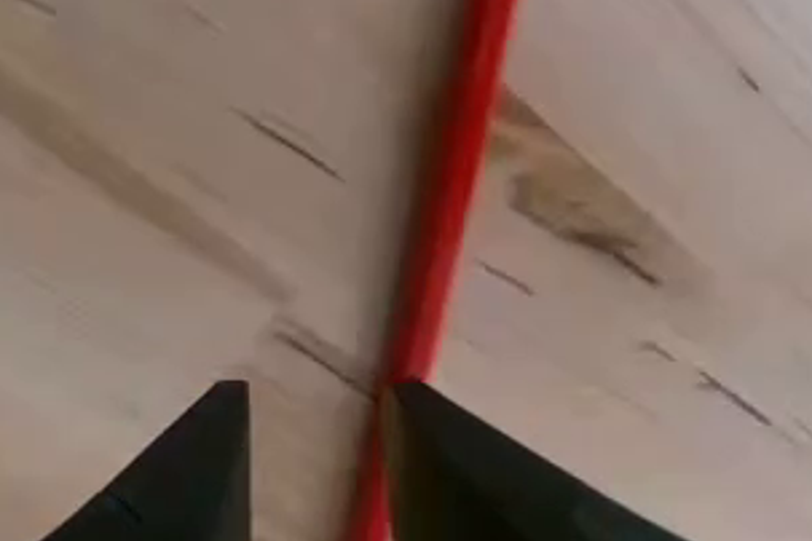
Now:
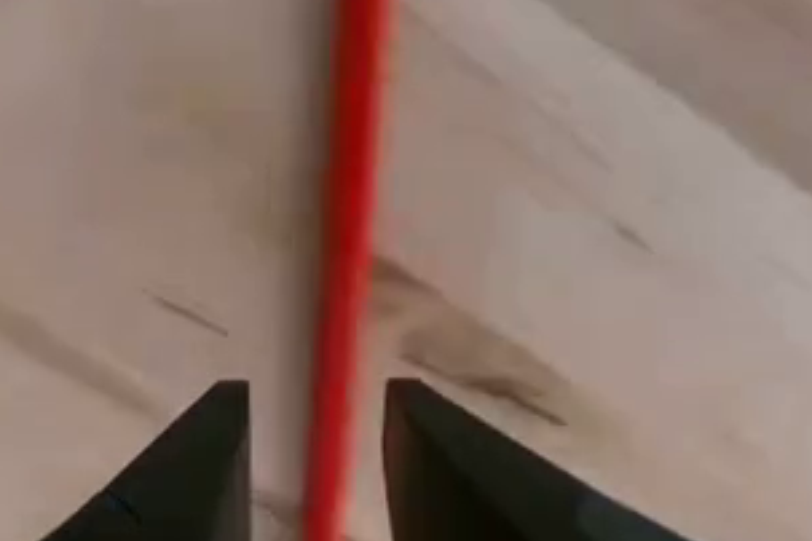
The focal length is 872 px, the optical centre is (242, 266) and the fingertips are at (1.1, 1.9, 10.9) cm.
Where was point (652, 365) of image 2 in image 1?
[749, 221]
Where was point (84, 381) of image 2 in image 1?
[162, 223]
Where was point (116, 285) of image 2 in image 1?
[216, 105]
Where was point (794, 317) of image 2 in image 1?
out of view
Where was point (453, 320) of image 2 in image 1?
[566, 166]
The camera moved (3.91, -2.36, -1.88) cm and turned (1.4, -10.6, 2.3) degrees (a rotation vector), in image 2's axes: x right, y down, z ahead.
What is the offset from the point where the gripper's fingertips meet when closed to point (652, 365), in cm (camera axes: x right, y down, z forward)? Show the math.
In image 1: (749, 221)
Lens distortion: small
Without the rotation = (749, 221) rotated by (-1.4, 10.6, -2.3) degrees = (991, 211)
Shift in x = 991 - 652 = 339 px
Pixels from centre = 991 - 242 = 749 px
Depth = (focal length * move right - pixels from centre * move ahead) / shift = (872 * 3.91 - 749 * (-1.88)) / 339 = (3409.52 - (-1408.12)) / 339 = 4817.64 / 339 = 14.2 cm
Right of the camera = (x - centre x) * depth / focal length = (652 - 242) * 14.2 / 872 = 6.7 cm
Down from the camera = (y - centre y) * depth / focal length = (365 - 266) * 14.2 / 872 = 1.6 cm
Offset = (right, down, depth) - fingertips = (6.7, 1.6, 14.2) - (1.1, 1.9, 10.9) = (5.6, -0.3, 3.3) cm
Between the fingers? no
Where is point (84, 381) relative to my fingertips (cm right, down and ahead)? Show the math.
In image 1: (162, 223)
Lens distortion: small
Without the rotation = (162, 223) rotated by (-1.4, 10.6, -2.3) degrees = (323, 244)
Shift in x = 323 - 84 = 239 px
Pixels from centre = 323 - 242 = 81 px
Depth = (focal length * move right - pixels from centre * move ahead) / shift = (872 * 3.91 - 81 * (-1.88)) / 239 = (3409.52 - (-152.28)) / 239 = 3561.8 / 239 = 14.9 cm
Right of the camera = (x - centre x) * depth / focal length = (84 - 242) * 14.9 / 872 = -2.7 cm
Down from the camera = (y - centre y) * depth / focal length = (381 - 266) * 14.9 / 872 = 2.0 cm
Offset = (right, down, depth) - fingertips = (-2.7, 2.0, 14.9) - (1.1, 1.9, 10.9) = (-3.8, 0.1, 4.0) cm
Between the fingers? no
